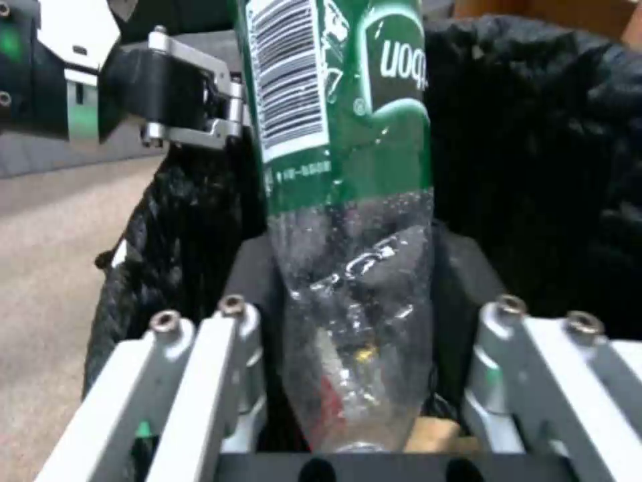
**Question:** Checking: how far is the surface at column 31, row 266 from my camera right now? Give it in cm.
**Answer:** approx. 53.5 cm

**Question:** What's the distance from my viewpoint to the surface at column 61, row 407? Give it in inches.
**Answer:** approx. 16.1 in

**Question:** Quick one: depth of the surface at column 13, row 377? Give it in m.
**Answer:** approx. 0.430 m

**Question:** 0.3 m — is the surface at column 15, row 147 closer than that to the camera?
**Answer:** no

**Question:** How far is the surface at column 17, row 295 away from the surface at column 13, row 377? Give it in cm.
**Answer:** approx. 12.2 cm

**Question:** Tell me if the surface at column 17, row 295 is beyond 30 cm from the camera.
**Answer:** yes

